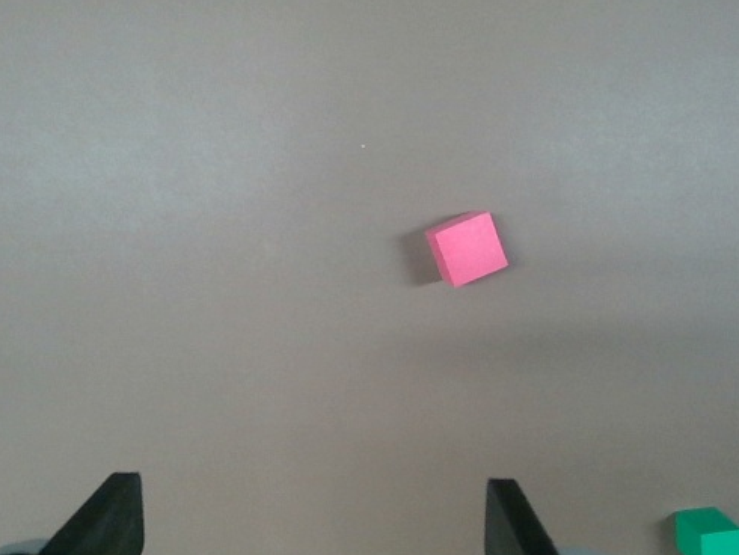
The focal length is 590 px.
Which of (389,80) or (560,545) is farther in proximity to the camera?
(560,545)

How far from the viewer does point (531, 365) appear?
0.676 meters

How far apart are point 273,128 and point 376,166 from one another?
117mm

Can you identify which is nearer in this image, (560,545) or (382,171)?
(382,171)

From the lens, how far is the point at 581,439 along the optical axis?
2.268 ft

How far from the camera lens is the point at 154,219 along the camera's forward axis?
2.059ft

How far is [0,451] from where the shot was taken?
64.9 cm

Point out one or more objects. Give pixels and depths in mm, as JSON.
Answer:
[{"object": "red cube", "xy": [468, 246], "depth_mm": 593}, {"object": "green cube", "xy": [706, 537], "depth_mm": 666}]

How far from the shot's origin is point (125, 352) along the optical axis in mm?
644

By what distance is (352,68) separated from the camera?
622 mm

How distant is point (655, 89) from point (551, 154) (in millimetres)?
132

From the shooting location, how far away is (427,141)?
0.636 meters

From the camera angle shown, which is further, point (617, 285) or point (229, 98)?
point (617, 285)

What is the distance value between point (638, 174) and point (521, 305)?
0.194m

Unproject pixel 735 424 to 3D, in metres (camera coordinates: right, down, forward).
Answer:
(0.436, 0.176, 0.702)

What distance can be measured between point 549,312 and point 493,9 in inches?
13.16

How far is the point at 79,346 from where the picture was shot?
639 mm

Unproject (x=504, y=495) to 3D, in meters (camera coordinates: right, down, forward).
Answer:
(0.032, 0.053, 0.140)
